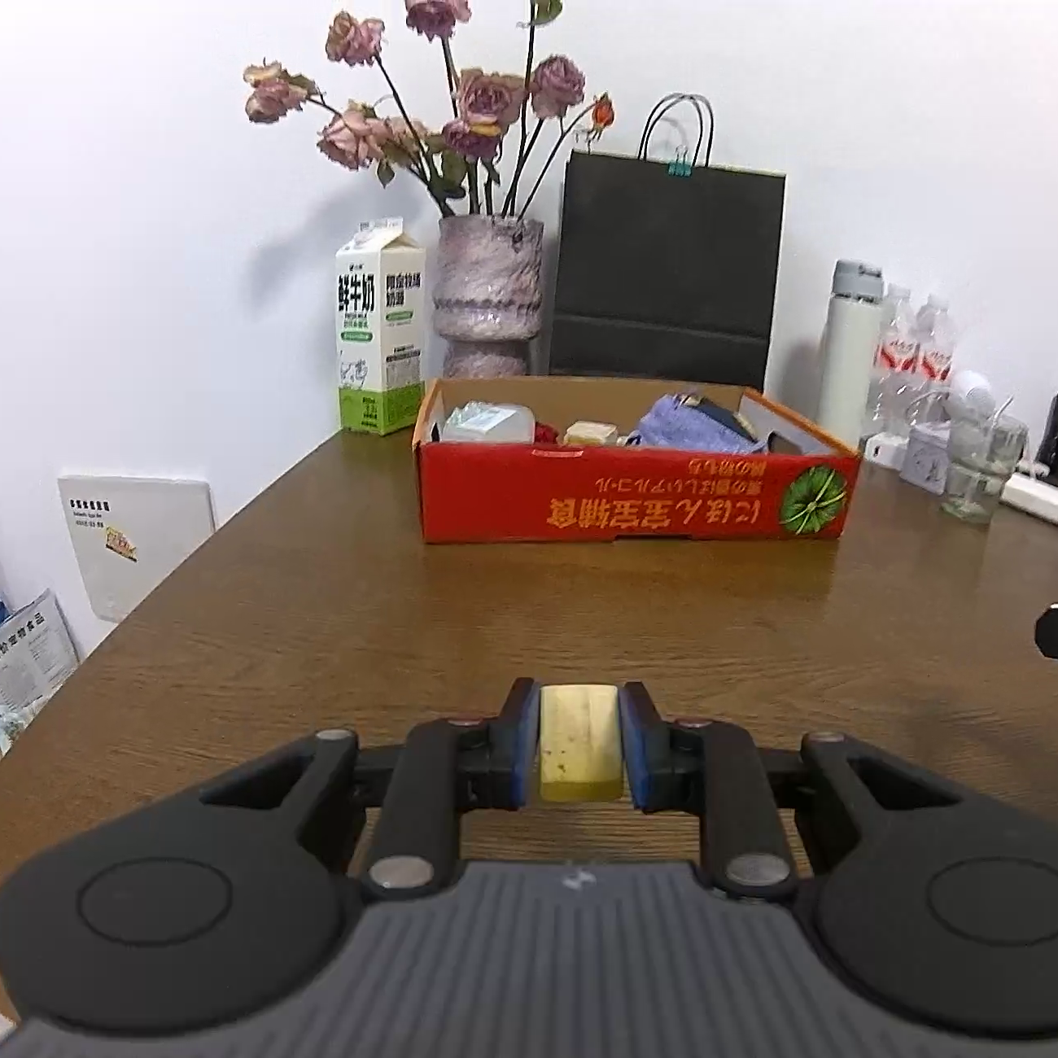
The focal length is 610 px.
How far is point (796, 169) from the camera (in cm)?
65.4
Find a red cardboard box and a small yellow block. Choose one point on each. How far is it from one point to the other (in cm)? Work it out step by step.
Red cardboard box: pixel (636, 496), depth ≈ 40.8 cm
Small yellow block: pixel (579, 741), depth ≈ 13.1 cm
Gap in the image plane ≈ 8.5 cm
Depth gap = 40.8 - 13.1 = 27.7 cm
Total distance = √(gap in the image plane² + depth gap²) = √(8.5² + 27.7²) = 29.0 cm
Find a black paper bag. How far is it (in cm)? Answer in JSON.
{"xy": [665, 276], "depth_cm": 63.5}
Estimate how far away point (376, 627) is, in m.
0.314
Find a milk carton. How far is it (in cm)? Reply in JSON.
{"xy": [378, 329], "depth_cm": 56.7}
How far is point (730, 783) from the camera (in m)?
0.080
